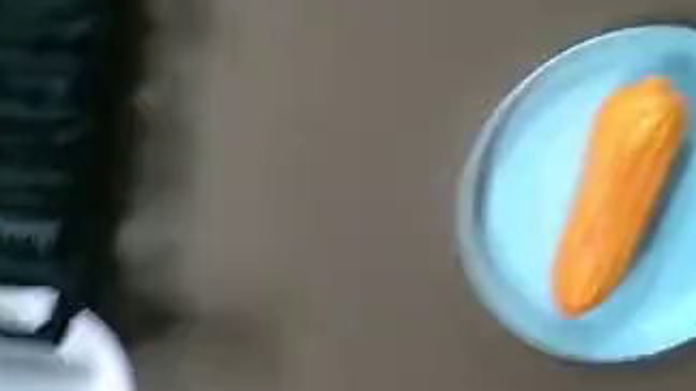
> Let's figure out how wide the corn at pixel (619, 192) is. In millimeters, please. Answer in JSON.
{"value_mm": 45}
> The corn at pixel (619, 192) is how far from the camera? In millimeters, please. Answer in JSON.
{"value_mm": 443}
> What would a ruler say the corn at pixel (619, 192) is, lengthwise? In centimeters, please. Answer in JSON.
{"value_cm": 13}
